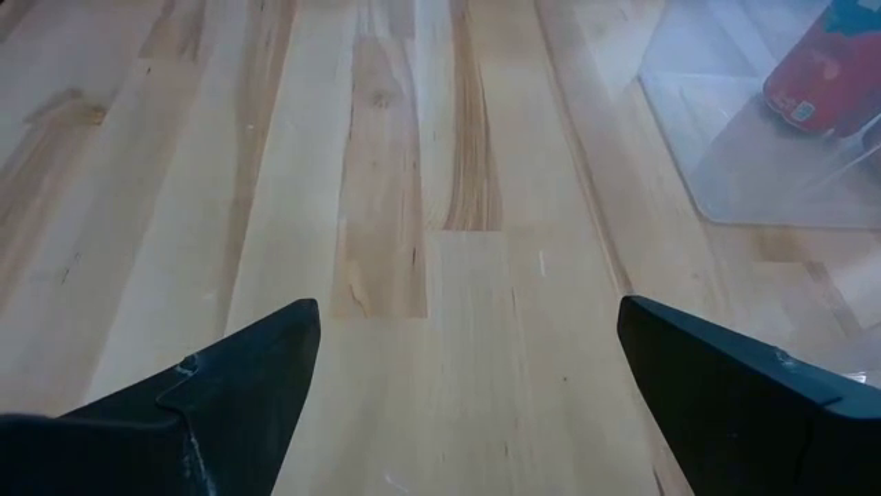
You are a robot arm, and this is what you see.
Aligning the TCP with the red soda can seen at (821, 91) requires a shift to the right.
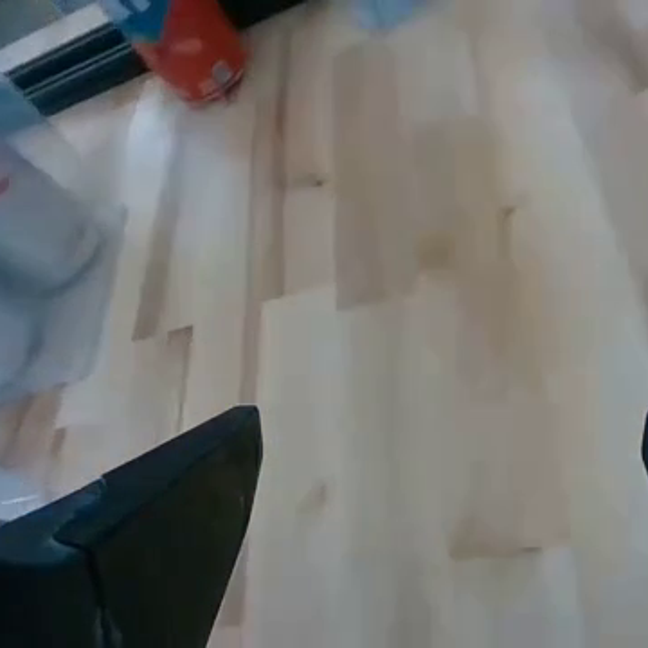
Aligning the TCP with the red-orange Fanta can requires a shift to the left.
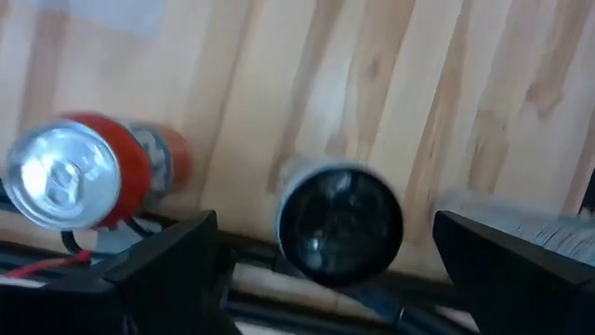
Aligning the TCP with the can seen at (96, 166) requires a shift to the left.
